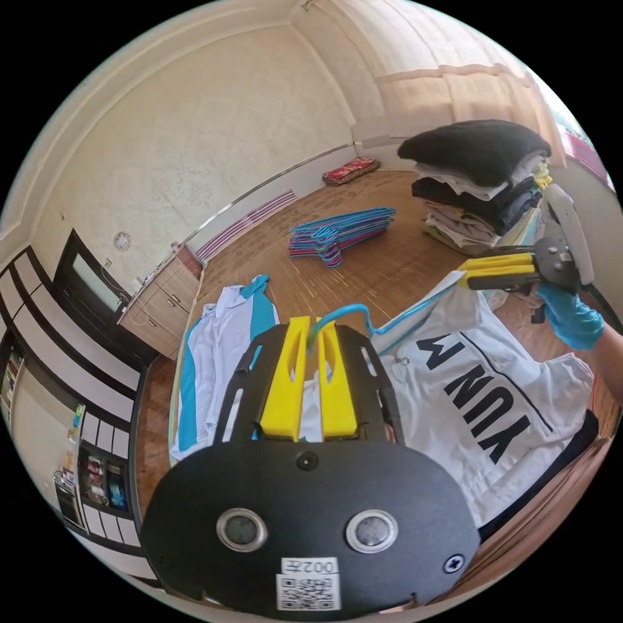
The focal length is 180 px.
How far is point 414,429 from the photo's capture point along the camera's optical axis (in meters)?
0.240

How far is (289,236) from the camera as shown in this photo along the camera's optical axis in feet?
3.498

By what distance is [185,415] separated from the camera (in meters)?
0.478

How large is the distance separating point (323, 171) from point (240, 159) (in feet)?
2.955

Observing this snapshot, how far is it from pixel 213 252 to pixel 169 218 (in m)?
0.627

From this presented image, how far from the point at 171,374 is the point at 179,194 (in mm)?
2014

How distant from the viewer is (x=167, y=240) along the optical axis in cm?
149.0

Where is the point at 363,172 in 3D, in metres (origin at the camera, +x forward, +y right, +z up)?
(1.458, 0.491, 1.428)

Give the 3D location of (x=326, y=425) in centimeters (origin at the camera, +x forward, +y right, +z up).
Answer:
(6.1, 0.5, -4.0)

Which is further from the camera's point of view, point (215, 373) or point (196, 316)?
point (196, 316)

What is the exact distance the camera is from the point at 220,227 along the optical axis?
5.442ft

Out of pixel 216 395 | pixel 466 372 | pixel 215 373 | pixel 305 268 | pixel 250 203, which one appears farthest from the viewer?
pixel 250 203

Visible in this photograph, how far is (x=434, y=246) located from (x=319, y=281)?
1.356ft

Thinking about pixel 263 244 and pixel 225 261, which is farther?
pixel 225 261

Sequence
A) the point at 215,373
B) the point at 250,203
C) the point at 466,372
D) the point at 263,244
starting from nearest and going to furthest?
the point at 466,372 < the point at 215,373 < the point at 263,244 < the point at 250,203

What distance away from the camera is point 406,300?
0.424 meters

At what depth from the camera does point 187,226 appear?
4.955 ft

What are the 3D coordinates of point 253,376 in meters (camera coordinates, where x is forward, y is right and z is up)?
(0.079, -0.028, -0.027)

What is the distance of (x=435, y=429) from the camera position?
221 millimetres

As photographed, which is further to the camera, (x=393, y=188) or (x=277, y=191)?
(x=277, y=191)

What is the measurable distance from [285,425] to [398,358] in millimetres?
331

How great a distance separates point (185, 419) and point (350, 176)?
2.115m

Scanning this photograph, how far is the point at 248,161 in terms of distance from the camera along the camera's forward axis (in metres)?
1.372
